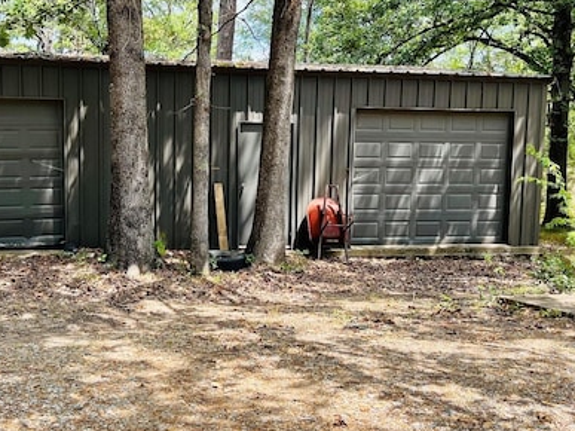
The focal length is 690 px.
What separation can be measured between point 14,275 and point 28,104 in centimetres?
246

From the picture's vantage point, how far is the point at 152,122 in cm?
866

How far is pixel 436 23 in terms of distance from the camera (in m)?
13.5

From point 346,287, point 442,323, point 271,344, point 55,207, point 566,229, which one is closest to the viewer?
point 271,344

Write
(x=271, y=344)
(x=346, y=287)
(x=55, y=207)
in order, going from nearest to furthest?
(x=271, y=344)
(x=346, y=287)
(x=55, y=207)

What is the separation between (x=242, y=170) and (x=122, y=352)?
198 inches

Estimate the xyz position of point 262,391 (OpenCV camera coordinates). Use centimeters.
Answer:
(-13, 91, 361)

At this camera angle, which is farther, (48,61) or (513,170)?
(513,170)

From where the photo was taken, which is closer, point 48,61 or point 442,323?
point 442,323

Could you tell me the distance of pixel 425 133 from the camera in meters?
9.67

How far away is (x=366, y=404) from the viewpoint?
3432 mm

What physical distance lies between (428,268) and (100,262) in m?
4.00

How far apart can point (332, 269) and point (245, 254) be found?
1026 millimetres

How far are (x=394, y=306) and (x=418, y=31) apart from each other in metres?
8.80

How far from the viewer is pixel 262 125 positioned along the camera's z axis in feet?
28.0

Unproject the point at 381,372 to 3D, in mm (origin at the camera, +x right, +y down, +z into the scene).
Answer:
(525, 889, 4006)

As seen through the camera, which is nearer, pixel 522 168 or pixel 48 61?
pixel 48 61

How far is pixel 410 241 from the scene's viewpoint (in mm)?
9743

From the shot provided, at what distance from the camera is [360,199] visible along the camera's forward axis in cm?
948

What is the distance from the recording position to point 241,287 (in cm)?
671

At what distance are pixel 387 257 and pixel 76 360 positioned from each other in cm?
599

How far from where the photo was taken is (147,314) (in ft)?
17.9

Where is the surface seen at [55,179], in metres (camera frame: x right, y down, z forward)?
(-2.91, -0.46, 8.47)
